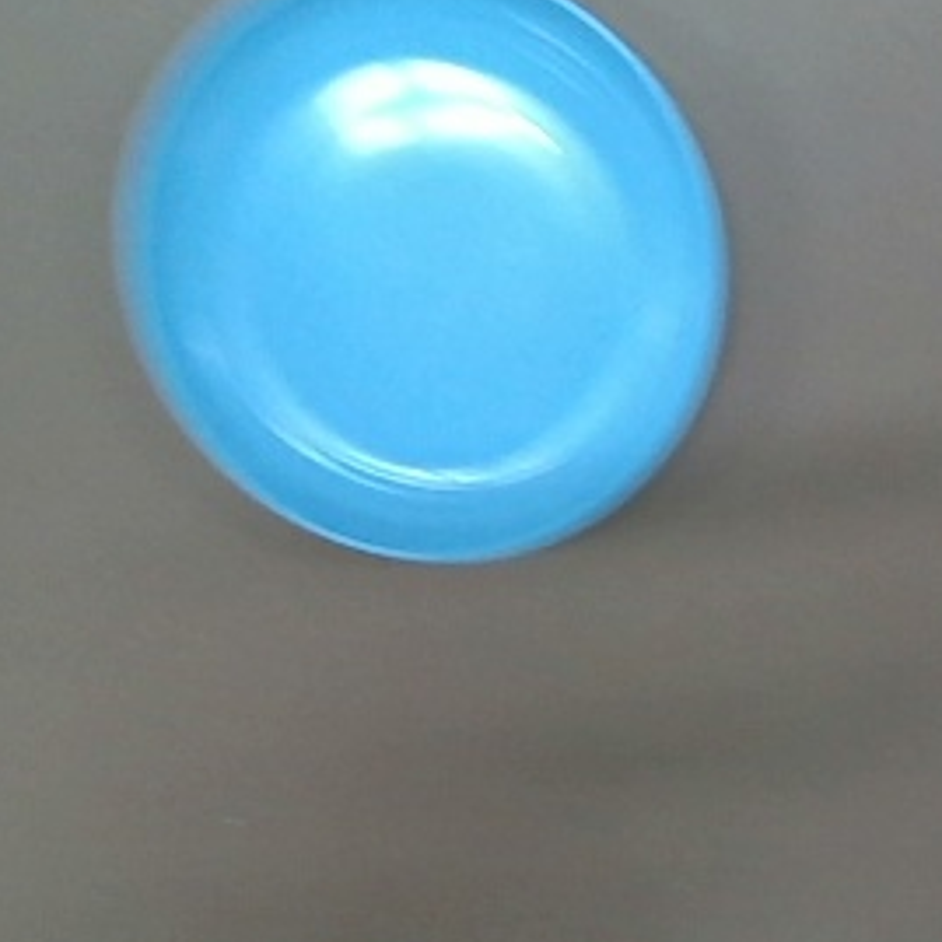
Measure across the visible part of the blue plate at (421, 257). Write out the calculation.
Actual size ≈ 19.6 cm
Edges: (216, 461), (627, 50)
Size in pixels = √((627 - 216)² + (461 - 50)²) = 581 px
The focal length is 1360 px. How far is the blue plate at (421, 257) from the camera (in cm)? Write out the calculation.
Distance from the camera = focal length × actual size / size in pixels = 1360 × 19.6 / 581 = 45.9 cm
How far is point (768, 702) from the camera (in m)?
0.534
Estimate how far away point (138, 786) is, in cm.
54.0
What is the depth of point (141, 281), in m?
0.452
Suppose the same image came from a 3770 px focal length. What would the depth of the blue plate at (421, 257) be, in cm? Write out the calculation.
Distance from the camera = focal length × actual size / size in pixels = 3770 × 19.6 / 581 = 127.2 cm
